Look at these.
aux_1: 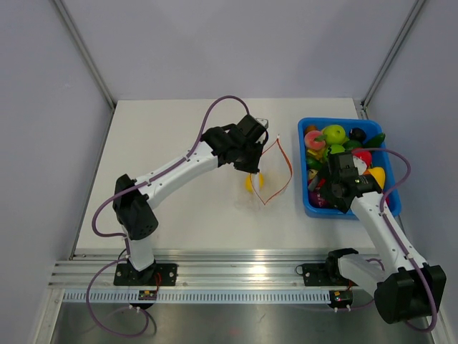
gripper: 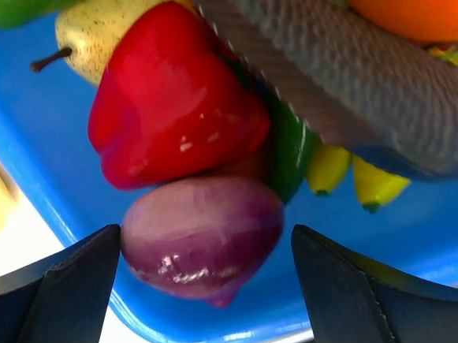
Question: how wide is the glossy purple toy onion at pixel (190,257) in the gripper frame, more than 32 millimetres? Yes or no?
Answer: yes

